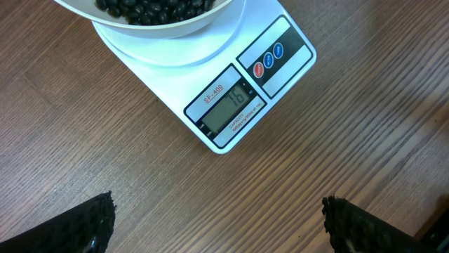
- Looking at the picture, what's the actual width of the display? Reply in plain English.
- To fit around the display, the fingers should spread 19 mm.
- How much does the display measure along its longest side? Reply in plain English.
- The maximum extent of the display is roughly 50 mm.
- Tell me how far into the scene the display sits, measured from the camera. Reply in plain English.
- The display lies at roughly 228 mm from the camera.
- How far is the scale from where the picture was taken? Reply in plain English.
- In camera coordinates, the scale has a depth of 221 mm.
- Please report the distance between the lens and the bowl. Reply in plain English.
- In camera coordinates, the bowl has a depth of 130 mm.
